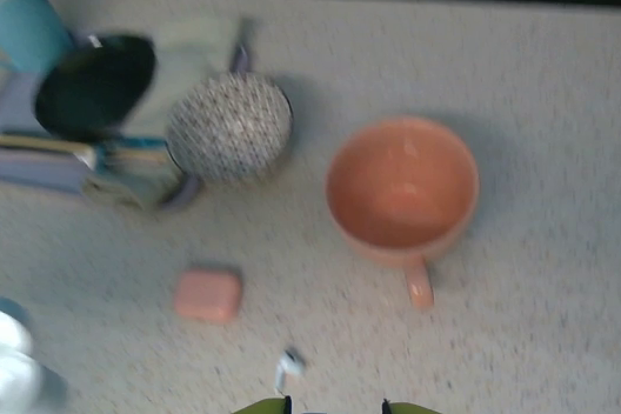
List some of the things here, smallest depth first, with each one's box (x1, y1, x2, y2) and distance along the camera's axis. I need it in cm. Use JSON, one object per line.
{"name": "pink mug", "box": [326, 116, 480, 309], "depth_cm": 41.8}
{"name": "green cloth", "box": [81, 162, 186, 212], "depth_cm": 42.8}
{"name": "green cloth", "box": [122, 14, 241, 138], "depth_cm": 50.5}
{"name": "black bowl", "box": [34, 35, 156, 142], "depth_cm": 51.7}

